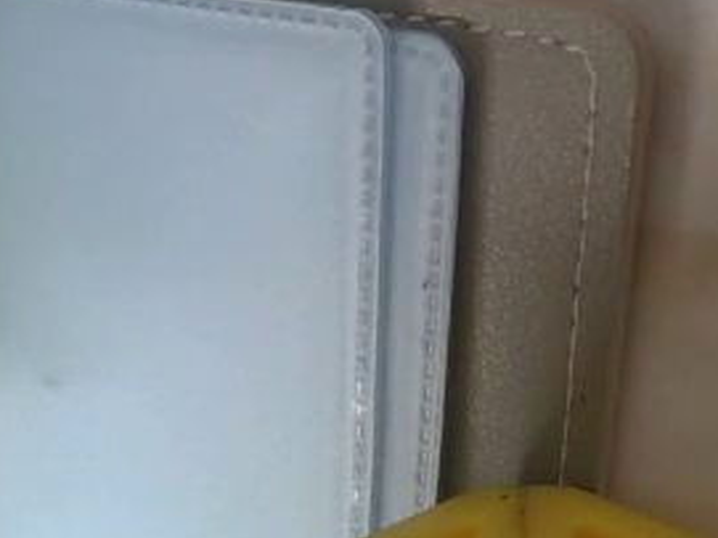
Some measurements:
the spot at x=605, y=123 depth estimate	82 mm
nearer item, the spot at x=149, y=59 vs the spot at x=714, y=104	The spot at x=714, y=104
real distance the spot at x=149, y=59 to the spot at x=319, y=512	45 mm
